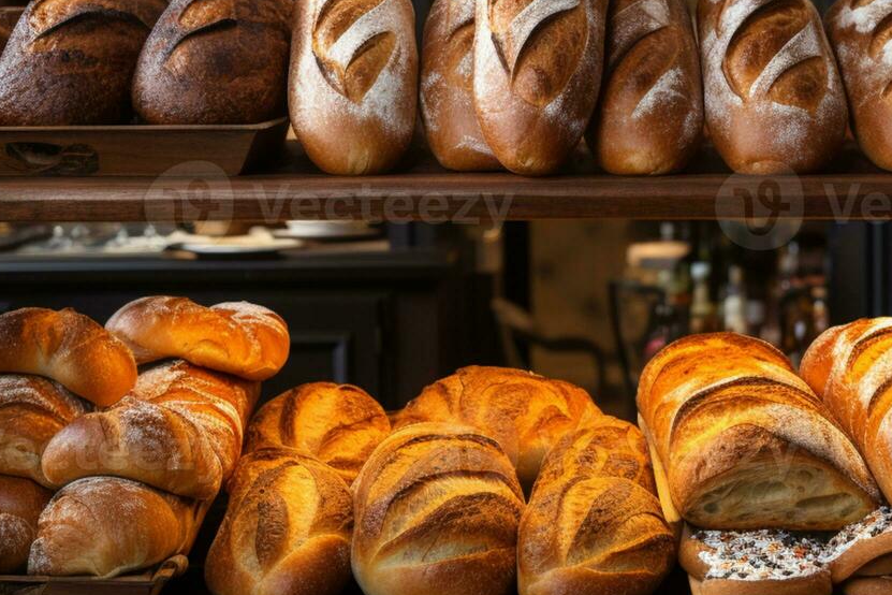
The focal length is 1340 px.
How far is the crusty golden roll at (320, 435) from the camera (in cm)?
153.9
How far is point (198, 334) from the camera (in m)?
1.537
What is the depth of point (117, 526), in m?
1.232
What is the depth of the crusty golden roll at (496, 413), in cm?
156.3
